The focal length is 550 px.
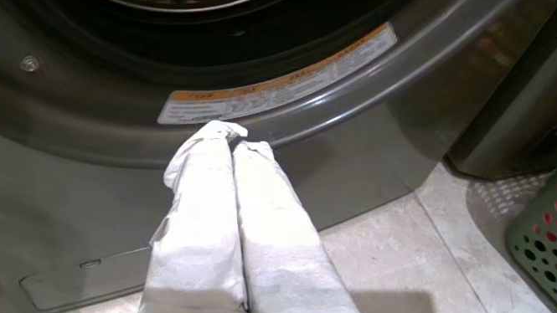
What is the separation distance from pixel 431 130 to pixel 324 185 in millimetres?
148

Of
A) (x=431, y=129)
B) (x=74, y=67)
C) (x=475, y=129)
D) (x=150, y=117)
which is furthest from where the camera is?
(x=475, y=129)

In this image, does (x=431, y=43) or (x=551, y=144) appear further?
(x=551, y=144)

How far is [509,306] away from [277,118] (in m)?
0.492

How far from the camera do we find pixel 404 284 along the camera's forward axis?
0.817m

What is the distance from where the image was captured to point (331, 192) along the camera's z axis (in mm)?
735

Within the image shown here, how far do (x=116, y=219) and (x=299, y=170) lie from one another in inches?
8.44

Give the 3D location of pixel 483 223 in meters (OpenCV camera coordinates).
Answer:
(0.310, 0.106, 0.903)

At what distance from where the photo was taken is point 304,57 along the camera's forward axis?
20.93 inches

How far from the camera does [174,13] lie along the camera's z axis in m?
0.514

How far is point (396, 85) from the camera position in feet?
1.907

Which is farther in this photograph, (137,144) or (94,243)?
(94,243)

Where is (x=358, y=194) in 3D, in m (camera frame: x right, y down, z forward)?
(0.108, 0.054, 0.787)

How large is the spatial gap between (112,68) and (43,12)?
0.080 metres

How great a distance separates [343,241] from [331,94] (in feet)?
1.097

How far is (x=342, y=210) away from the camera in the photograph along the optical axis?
80.5 centimetres

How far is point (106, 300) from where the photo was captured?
0.722 meters

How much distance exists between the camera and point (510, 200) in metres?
0.936

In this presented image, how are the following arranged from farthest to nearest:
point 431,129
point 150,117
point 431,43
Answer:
point 431,129
point 431,43
point 150,117

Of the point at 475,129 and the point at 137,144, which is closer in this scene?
the point at 137,144

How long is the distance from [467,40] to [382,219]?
14.39 inches

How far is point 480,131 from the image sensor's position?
2.821 ft

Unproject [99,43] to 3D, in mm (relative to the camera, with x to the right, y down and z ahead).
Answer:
(-138, -87, 405)
